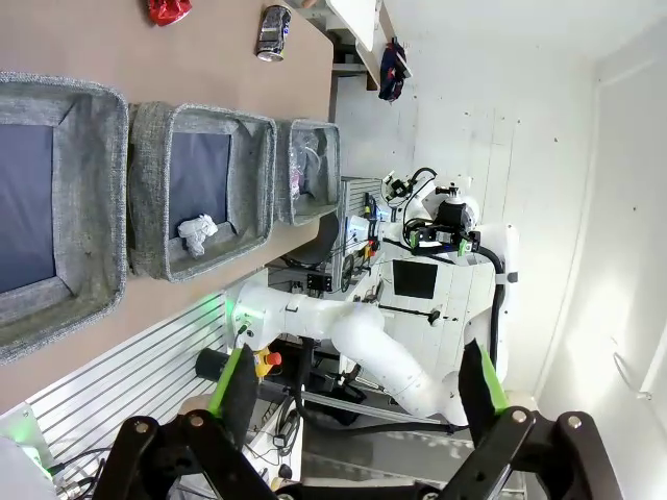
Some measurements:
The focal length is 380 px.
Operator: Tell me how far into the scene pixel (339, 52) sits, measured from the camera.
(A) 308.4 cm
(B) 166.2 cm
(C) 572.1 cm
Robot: (A)
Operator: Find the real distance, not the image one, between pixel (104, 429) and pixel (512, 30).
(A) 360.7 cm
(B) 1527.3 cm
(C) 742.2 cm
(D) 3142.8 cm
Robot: (A)
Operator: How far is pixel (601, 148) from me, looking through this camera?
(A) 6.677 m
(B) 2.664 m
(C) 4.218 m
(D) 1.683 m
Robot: (B)
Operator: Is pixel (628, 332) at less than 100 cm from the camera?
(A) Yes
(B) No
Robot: (B)
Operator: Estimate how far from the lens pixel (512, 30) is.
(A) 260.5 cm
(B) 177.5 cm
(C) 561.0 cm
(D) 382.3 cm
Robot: (A)
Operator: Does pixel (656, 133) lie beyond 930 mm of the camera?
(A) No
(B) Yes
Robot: (B)
